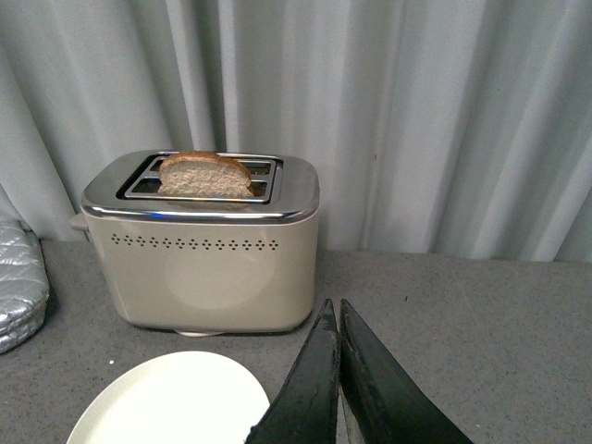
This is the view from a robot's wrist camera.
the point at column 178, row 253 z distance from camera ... 37.8 cm
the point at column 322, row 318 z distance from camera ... 8.9 cm
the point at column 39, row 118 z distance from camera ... 53.0 cm
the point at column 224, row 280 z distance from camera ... 39.8 cm
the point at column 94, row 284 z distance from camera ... 53.3 cm
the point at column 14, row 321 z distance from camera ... 42.1 cm
